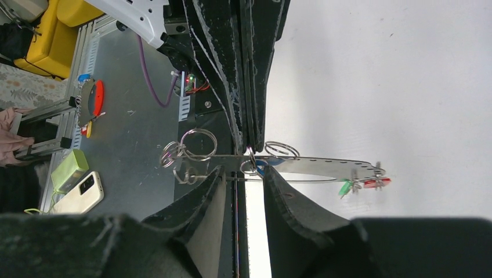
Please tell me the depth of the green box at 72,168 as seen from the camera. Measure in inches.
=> 24.1 inches
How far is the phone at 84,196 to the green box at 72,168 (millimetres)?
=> 80 millimetres
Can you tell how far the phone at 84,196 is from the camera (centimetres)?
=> 59.2 centimetres
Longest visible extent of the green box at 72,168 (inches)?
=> 4.5 inches
